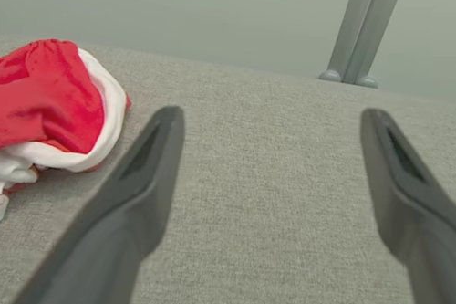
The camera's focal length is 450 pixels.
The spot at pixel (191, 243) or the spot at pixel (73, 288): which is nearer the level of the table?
spot at pixel (191, 243)
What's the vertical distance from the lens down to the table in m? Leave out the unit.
0.191
